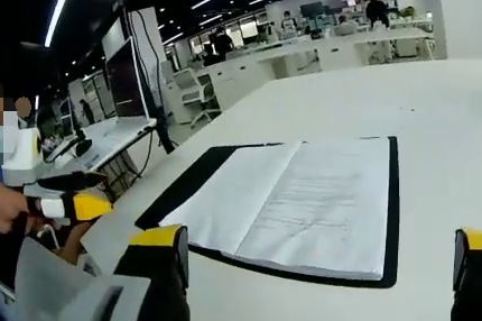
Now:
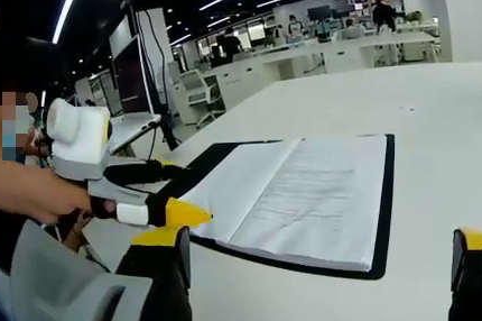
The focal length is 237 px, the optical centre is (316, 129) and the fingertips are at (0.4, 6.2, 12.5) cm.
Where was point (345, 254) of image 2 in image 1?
[355, 264]
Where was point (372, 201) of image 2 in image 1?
[379, 208]
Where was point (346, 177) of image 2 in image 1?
[352, 183]
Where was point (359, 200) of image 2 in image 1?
[365, 207]
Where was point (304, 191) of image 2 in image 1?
[309, 198]
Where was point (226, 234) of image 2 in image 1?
[232, 244]
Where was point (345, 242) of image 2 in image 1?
[355, 252]
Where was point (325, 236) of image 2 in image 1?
[334, 245]
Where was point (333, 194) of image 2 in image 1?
[339, 201]
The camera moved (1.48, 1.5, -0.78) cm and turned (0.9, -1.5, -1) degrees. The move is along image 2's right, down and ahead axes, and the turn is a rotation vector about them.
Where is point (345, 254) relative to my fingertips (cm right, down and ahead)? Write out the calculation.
In image 1: (355, 264)
Lens distortion: too large to triangulate
Depth by eye ≈ 22.6 cm
Right of the camera ≈ 3.0 cm
Down from the camera ≈ 13.3 cm
From the fingertips = (right, down, depth) - fingertips = (3.0, 13.3, 22.6) - (0.4, 6.2, 12.5) = (2.6, 7.1, 10.1) cm
Between the fingers? no
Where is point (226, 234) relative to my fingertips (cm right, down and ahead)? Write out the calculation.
In image 1: (232, 244)
Lens distortion: too large to triangulate
Depth by eye ≈ 29.2 cm
Right of the camera ≈ -12.6 cm
Down from the camera ≈ 14.6 cm
From the fingertips = (right, down, depth) - fingertips = (-12.6, 14.6, 29.2) - (0.4, 6.2, 12.5) = (-13.0, 8.4, 16.7) cm
Between the fingers? no
